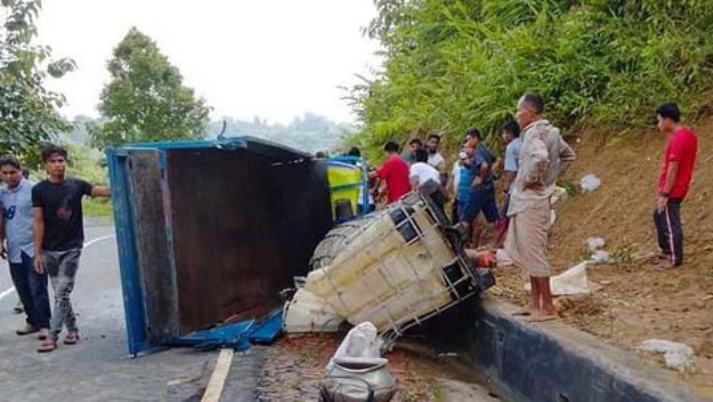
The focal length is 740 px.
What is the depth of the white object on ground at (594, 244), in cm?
720.3
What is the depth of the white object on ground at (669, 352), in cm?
404.3
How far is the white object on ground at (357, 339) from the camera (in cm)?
464.8
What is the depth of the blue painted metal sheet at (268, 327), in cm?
629.3
